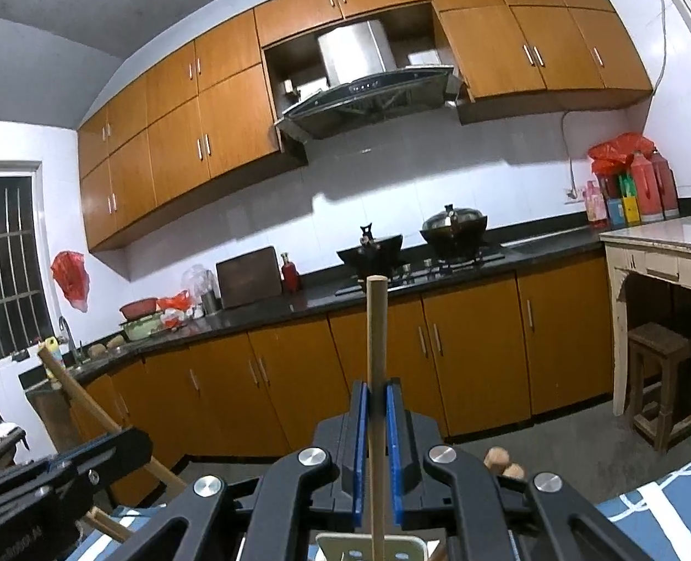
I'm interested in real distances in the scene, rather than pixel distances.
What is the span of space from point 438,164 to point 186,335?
1.575 metres

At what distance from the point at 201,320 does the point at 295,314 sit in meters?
0.838

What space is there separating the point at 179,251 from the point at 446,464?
238.4 centimetres

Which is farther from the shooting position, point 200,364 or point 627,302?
point 200,364

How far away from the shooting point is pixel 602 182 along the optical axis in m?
1.406

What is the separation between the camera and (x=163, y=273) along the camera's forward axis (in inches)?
86.04

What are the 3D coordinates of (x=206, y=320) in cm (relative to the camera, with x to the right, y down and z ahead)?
(-80.7, 21.6, 183.7)

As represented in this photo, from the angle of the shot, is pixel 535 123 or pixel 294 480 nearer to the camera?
pixel 294 480

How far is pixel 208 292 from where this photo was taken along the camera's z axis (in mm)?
2017

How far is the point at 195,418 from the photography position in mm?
1610

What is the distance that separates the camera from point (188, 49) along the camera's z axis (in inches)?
60.24

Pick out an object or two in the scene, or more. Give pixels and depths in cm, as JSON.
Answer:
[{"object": "thin wooden chopstick", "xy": [376, 342], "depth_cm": 10.9}]

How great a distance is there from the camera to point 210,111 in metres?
1.552

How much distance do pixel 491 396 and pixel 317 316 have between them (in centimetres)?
79.9

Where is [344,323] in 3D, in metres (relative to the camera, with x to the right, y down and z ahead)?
(-0.005, 0.169, 1.339)

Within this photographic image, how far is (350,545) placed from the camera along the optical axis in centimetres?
18.9

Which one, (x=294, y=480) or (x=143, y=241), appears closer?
(x=294, y=480)

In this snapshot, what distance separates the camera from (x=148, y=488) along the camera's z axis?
133.7cm
